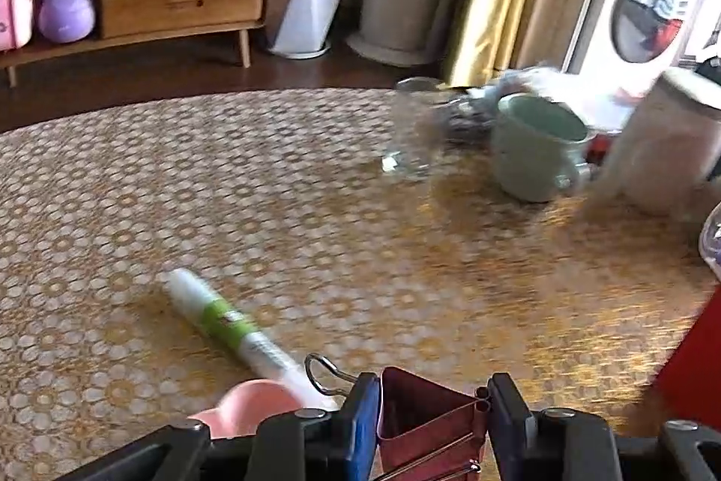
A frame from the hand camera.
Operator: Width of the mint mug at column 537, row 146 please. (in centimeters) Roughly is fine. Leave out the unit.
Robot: 8
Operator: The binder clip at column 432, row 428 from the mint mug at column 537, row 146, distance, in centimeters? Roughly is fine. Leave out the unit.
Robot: 36
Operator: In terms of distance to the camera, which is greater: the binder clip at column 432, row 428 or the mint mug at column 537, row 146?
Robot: mint mug
